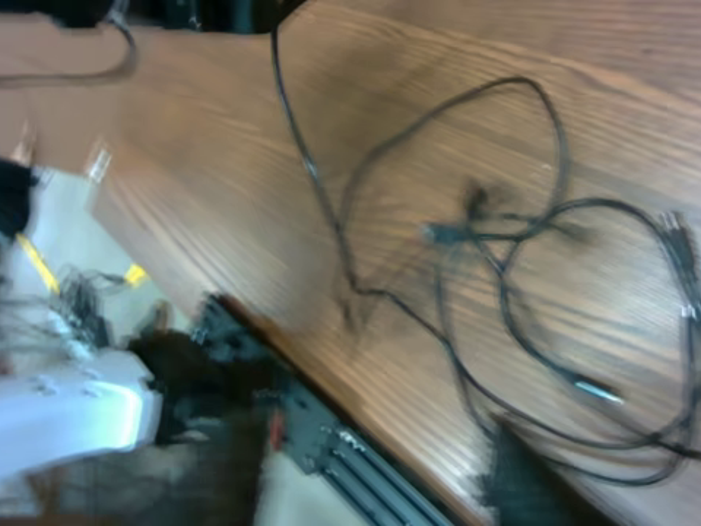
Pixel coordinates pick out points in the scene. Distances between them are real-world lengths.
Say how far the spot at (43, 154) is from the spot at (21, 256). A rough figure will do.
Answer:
about 2912 mm
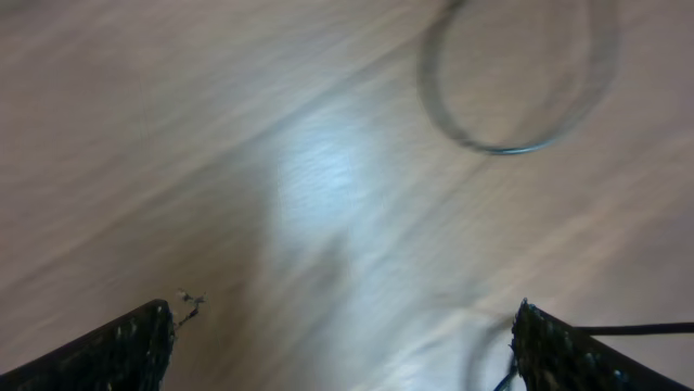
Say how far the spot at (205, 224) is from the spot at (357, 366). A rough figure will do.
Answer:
about 163 mm
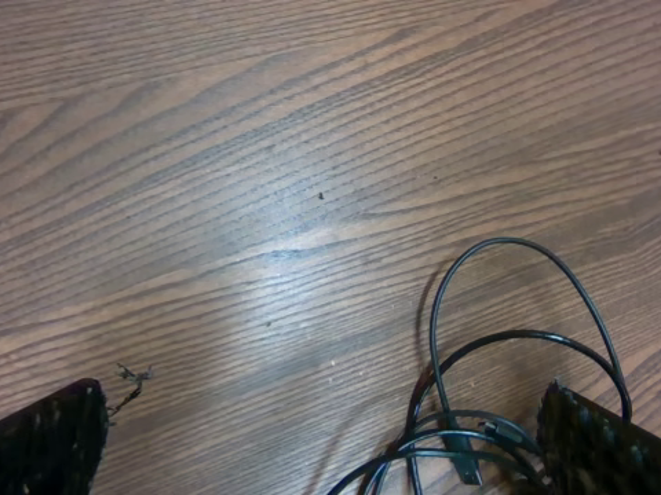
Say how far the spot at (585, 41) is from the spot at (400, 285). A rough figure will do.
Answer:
about 257 mm
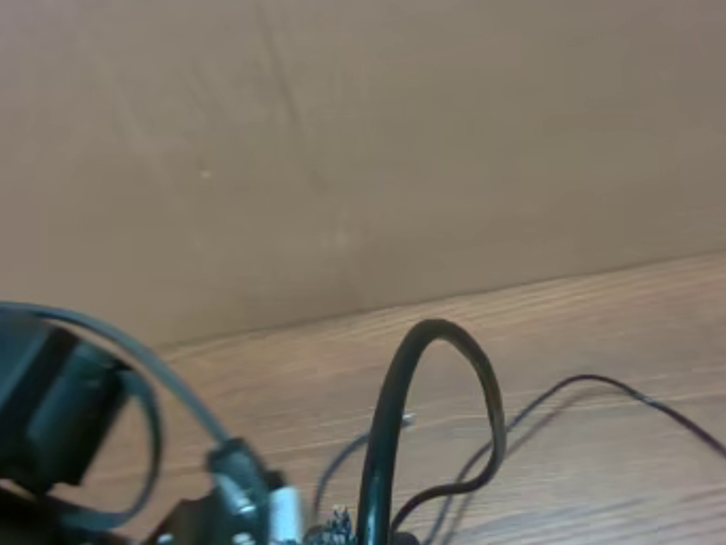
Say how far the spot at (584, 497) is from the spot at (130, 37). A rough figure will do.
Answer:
about 522 mm
